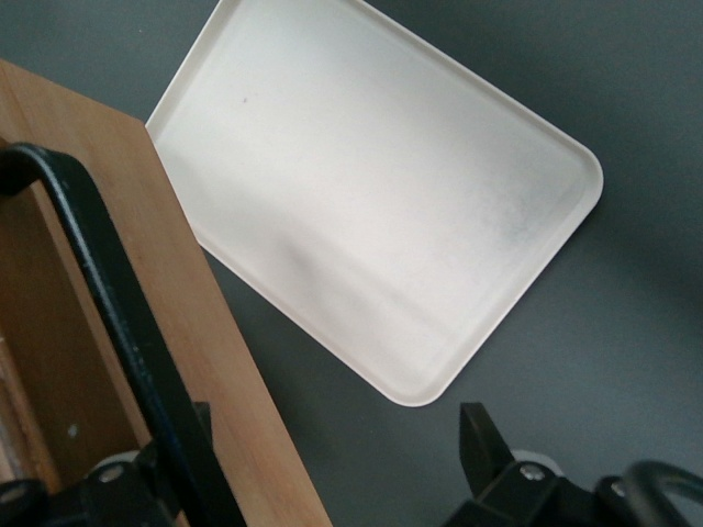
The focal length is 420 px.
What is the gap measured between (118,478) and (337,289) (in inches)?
11.73

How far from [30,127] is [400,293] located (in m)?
0.285

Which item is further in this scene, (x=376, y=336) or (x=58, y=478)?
(x=376, y=336)

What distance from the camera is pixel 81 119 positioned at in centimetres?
18.8

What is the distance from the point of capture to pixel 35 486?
0.096m

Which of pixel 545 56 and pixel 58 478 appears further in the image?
pixel 545 56

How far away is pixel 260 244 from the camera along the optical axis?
0.405 meters

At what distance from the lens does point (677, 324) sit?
0.337 metres

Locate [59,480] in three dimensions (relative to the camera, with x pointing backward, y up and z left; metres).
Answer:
(-0.123, -0.063, 0.087)

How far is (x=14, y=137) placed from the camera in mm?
154

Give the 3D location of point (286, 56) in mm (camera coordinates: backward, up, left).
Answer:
(-390, 193, 65)

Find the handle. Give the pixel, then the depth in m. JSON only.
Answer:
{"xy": [111, 298], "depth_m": 0.112}

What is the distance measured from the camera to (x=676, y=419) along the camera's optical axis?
34.1cm

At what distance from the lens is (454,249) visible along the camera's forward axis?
36.8 cm

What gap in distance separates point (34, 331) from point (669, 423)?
0.428 meters

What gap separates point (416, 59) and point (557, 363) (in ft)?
0.946

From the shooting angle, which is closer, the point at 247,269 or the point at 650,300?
the point at 650,300

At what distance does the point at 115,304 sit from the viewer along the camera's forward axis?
112mm
